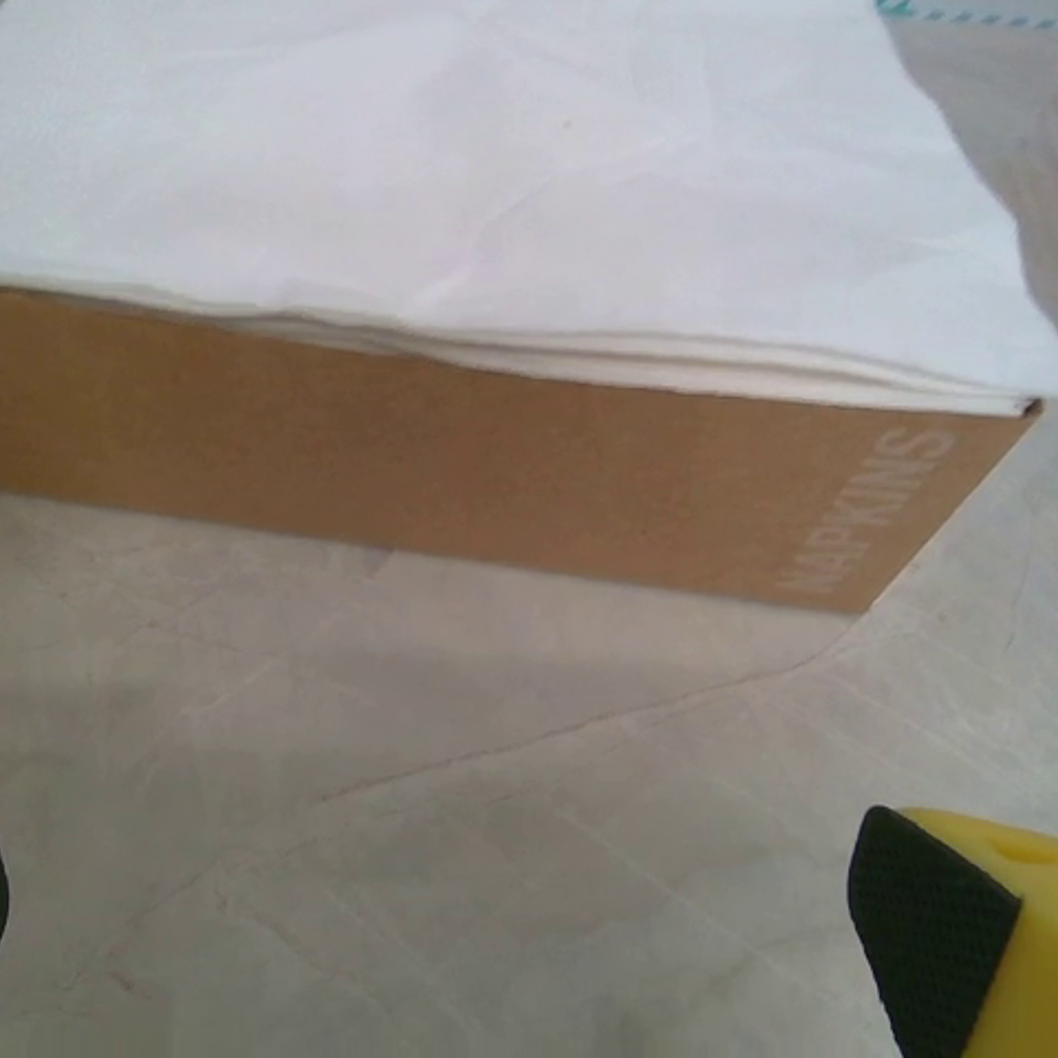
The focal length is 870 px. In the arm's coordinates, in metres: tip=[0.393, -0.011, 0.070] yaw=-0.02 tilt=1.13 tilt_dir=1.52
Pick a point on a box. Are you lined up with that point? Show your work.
Box: pixel (391, 452)
Spot straight below the gripper: (399, 971)
Gap right in the image ≈ -0.005 m
Gap up in the image ≈ 0.077 m
Image right, in the arm's axes = (cos(yaw), sin(yaw)) = (cos(-0.02), sin(-0.02)) = (1.000, -0.020)
Image up, in the arm's axes = (-sin(yaw), cos(yaw)) = (0.020, 1.000)
Move = gap right * image right + gap up * image up = -0.005 * (1.000, -0.020) + 0.077 * (0.020, 1.000) = (-0.003, 0.077) m
Target = tip + move = (0.393, -0.011) + (-0.003, 0.077) = (0.390, 0.066) m
Distance to move = sqrt((-0.003)^2 + 0.077^2) = 0.077 m
Lined up (within 0.02 m)? 0.077 >= 0.02, so no
